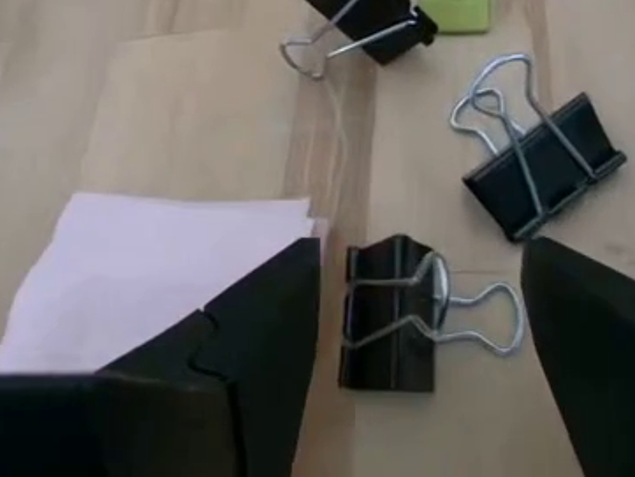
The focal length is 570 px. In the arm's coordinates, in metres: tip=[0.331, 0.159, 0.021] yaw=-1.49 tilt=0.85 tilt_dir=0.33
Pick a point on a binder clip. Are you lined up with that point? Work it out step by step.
Binder clip: pixel (405, 317)
Where the gripper would land, going straight down: (445, 293)
Gap right in the image ≈ -0.010 m
Gap up in the image ≈ -0.006 m
Image right, in the arm's axes = (cos(yaw), sin(yaw)) = (cos(-1.49), sin(-1.49)) = (0.081, -0.997)
Image up, in the arm's axes = (-sin(yaw), cos(yaw)) = (0.997, 0.081)
Move = gap right · image right + gap up · image up = -0.010 · (0.081, -0.997) + (-0.006) · (0.997, 0.081) = (-0.007, 0.009) m
New position = tip + move = (0.331, 0.159) + (-0.007, 0.009) = (0.324, 0.168) m
Length of the move = √((-0.007)² + 0.009²) = 0.011 m
Lined up (within 0.02 m)? 0.011 < 0.02, so yes
